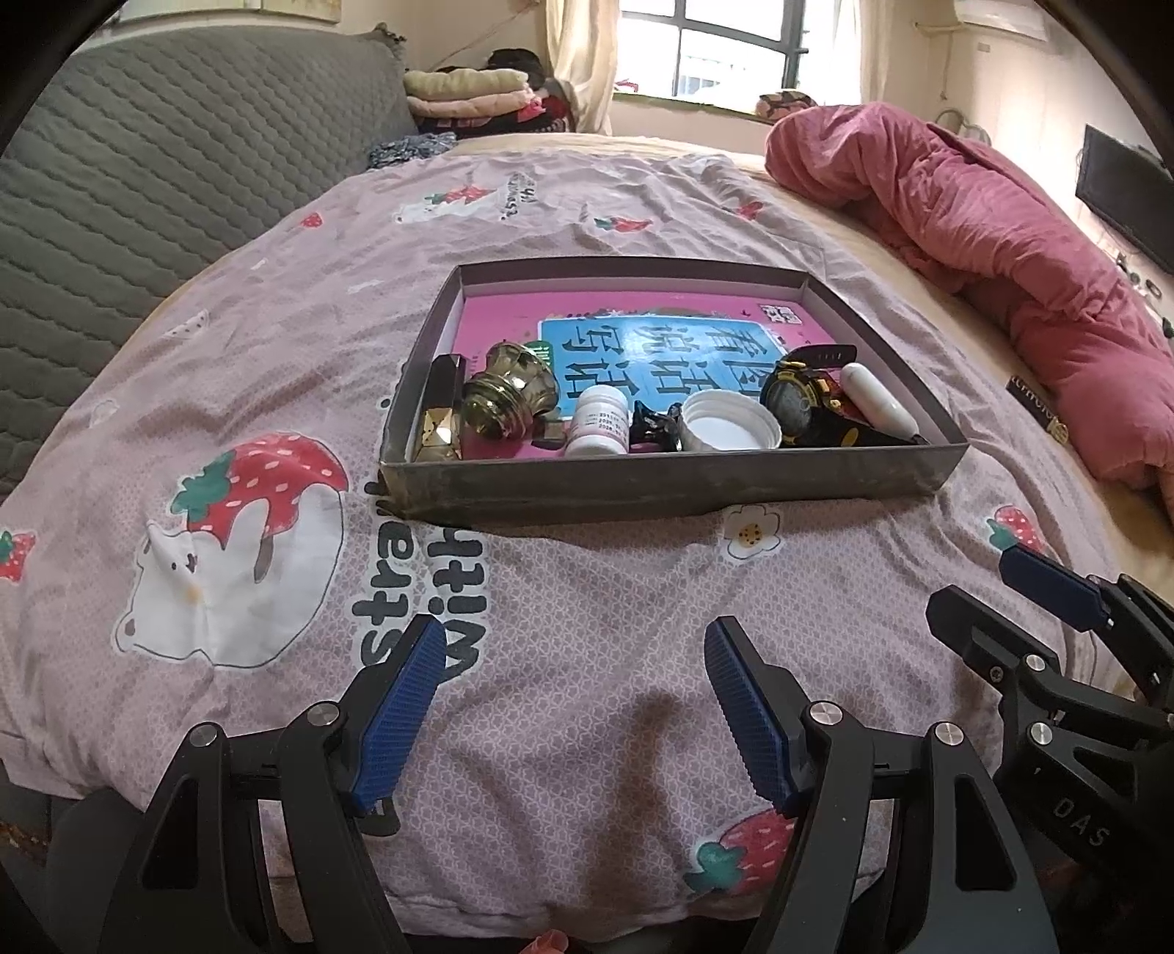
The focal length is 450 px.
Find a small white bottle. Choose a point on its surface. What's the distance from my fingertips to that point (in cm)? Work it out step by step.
Where the fingertips would meet: at (578, 621), depth ≈ 13.1 cm
Small white bottle: at (600, 423), depth ≈ 18.9 cm
Ahead = object depth - fingertip depth = 18.9 - 13.1 = 5.8 cm
Right of the fingertips ≈ 0.9 cm
Down from the fingertips ≈ -6.9 cm
Straight-line distance = sqrt(ahead^2 + right^2 + down^2) = sqrt(5.8^2 + 0.9^2 + (-6.9)^2) = 9.1 cm
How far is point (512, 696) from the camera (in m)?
0.145
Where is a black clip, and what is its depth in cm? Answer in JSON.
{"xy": [654, 426], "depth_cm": 20.6}
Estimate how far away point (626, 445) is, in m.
0.190
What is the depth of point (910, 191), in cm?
50.8
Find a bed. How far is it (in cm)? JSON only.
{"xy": [588, 624], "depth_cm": 16.6}
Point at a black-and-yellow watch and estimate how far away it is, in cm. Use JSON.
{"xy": [797, 401], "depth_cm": 20.2}
